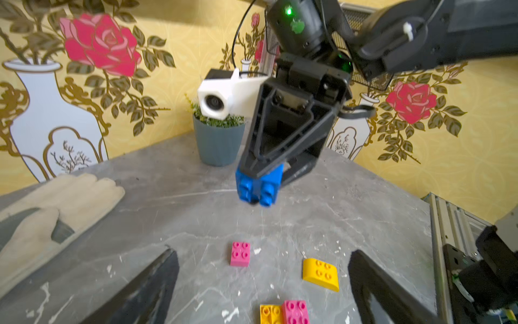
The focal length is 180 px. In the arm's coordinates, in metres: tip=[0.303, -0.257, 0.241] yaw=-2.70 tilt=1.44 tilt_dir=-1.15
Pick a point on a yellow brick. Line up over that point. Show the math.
Yellow brick: at (319, 272)
Where the gripper would land: below the picture
Offset right in the picture ~ 0.141 m
Offset up in the picture ~ 0.100 m
Picture right, in the arm's axes = (cos(yaw), sin(yaw)) = (cos(-2.70), sin(-2.70)) = (-0.904, -0.427)
Picture up, in the arm's axes = (-sin(yaw), cos(yaw)) = (0.427, -0.904)
Move = offset right * picture right + offset up * picture up = 0.141 * (-0.904, -0.427) + 0.100 * (0.427, -0.904) = (-0.085, -0.151) m
New position = tip + move = (0.303, -0.257) + (-0.085, -0.151) = (0.218, -0.408) m
Length of the move = sqrt((-0.085)**2 + (-0.151)**2) = 0.173 m
Lined up before the move (within 0.02 m)? 0.173 >= 0.02, so no
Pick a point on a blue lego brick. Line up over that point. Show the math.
Blue lego brick: at (254, 189)
Where the gripper would land: below the picture
Offset right in the picture ~ -0.002 m
Offset up in the picture ~ 0.061 m
Picture right, in the arm's axes = (cos(yaw), sin(yaw)) = (cos(-2.70), sin(-2.70)) = (-0.904, -0.427)
Picture up, in the arm's axes = (-sin(yaw), cos(yaw)) = (0.427, -0.904)
Move = offset right * picture right + offset up * picture up = -0.002 * (-0.904, -0.427) + 0.061 * (0.427, -0.904) = (0.028, -0.054) m
New position = tip + move = (0.303, -0.257) + (0.028, -0.054) = (0.331, -0.311) m
Length of the move = sqrt(0.028**2 + (-0.054)**2) = 0.061 m
Lined up before the move (within 0.02 m)? 0.061 >= 0.02, so no
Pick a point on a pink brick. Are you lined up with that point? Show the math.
Pink brick: at (240, 259)
Where the gripper would land: below the picture
Offset right in the picture ~ 0.005 m
Offset up in the picture ~ 0.109 m
Picture right, in the arm's axes = (cos(yaw), sin(yaw)) = (cos(-2.70), sin(-2.70)) = (-0.904, -0.427)
Picture up, in the arm's axes = (-sin(yaw), cos(yaw)) = (0.427, -0.904)
Move = offset right * picture right + offset up * picture up = 0.005 * (-0.904, -0.427) + 0.109 * (0.427, -0.904) = (0.042, -0.101) m
New position = tip + move = (0.303, -0.257) + (0.042, -0.101) = (0.345, -0.358) m
Length of the move = sqrt(0.042**2 + (-0.101)**2) = 0.109 m
Lined up (within 0.02 m)? 0.109 >= 0.02, so no
